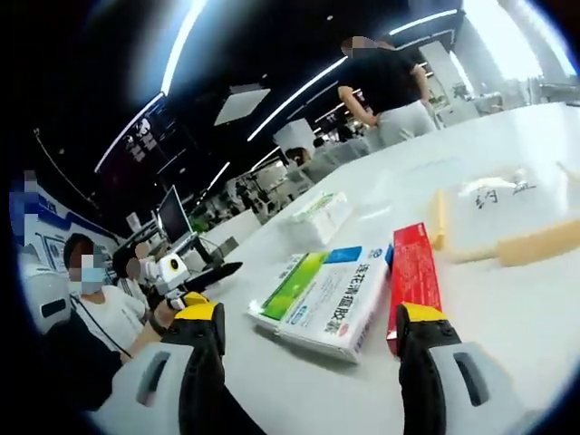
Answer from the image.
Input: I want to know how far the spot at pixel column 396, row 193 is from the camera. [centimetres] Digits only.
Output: 37.8
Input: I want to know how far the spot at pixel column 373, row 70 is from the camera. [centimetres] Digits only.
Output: 99.0
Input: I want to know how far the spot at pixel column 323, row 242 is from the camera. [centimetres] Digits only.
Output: 34.2
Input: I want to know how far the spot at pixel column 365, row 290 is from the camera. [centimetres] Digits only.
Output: 15.3
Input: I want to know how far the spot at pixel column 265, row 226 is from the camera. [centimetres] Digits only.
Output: 79.1
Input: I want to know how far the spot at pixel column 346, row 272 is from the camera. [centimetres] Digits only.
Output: 19.1
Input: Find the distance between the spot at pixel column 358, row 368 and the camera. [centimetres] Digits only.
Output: 11.5
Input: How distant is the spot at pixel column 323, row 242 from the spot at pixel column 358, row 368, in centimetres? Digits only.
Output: 24.0
